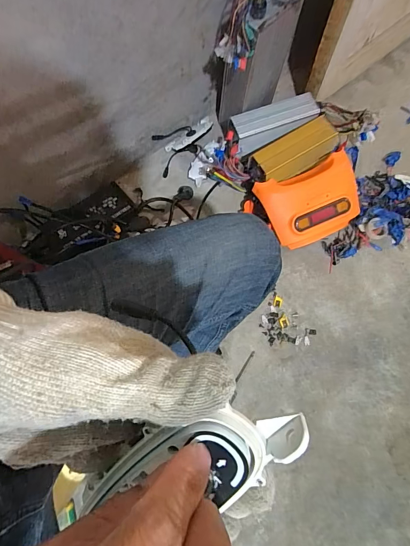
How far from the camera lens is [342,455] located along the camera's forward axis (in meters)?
0.738

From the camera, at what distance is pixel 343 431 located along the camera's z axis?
752 mm

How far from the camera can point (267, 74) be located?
87.9 centimetres

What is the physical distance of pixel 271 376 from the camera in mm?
790

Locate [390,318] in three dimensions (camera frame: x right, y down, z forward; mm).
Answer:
(448, 111, 826)

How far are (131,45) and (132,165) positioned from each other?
12.12 inches

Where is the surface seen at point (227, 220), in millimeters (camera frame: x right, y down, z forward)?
(27, -64, 421)

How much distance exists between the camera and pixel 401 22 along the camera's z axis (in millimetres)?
1027

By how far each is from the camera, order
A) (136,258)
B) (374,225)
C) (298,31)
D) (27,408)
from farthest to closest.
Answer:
(298,31) > (374,225) > (136,258) > (27,408)

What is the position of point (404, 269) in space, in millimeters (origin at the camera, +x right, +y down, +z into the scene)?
(510, -9, 873)

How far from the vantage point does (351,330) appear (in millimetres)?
820

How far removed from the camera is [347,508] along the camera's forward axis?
702 millimetres

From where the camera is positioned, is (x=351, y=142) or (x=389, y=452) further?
(x=351, y=142)

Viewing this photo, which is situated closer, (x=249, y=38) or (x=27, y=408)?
(x=27, y=408)

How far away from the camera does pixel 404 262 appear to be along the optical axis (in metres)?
0.879

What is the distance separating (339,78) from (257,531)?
1.178 metres

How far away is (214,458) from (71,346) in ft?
0.259

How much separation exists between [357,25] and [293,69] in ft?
1.045

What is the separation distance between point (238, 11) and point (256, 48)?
80mm

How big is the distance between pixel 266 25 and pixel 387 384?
2.697 feet

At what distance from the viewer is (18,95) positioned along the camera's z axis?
1.939ft

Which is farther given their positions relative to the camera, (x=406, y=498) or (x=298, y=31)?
(x=298, y=31)

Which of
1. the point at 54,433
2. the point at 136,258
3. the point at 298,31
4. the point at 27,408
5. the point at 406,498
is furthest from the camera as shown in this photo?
the point at 298,31
